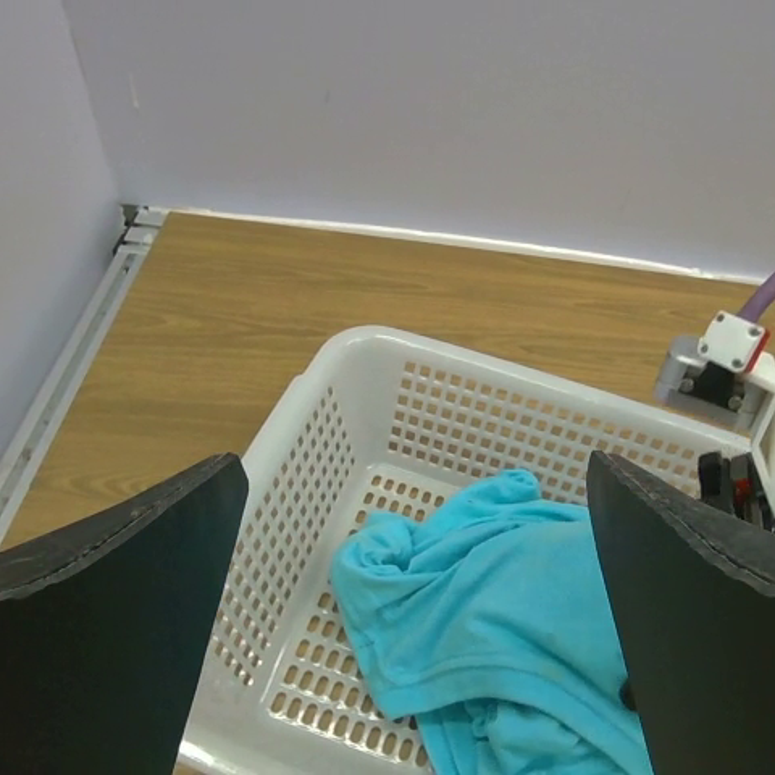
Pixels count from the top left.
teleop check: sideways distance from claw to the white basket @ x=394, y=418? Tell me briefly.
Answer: Around 1.0in left.
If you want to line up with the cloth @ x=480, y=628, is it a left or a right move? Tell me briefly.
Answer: Right, that's it.
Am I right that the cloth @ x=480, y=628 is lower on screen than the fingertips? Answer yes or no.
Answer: Yes.
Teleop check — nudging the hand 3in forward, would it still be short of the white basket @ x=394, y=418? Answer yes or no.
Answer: yes
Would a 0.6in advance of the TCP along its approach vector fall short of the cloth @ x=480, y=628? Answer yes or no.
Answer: yes
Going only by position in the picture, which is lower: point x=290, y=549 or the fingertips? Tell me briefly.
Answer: Point x=290, y=549 is lower in the picture.
